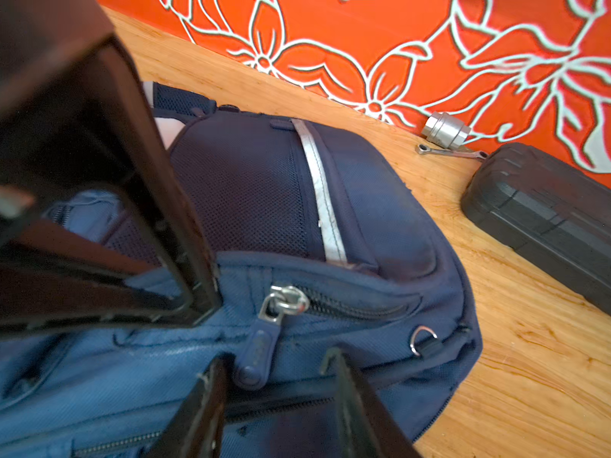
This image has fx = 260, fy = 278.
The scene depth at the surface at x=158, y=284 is 0.080 m.
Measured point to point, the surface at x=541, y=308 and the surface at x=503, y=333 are 0.073 m apart.
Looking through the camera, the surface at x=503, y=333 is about 0.298 m away.
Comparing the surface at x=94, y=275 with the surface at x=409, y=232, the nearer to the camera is the surface at x=94, y=275.
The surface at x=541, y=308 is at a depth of 0.329 m.
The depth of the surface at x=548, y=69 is 0.395 m.
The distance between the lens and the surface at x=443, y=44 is 0.405 m.
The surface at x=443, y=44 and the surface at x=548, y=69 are 0.145 m apart.
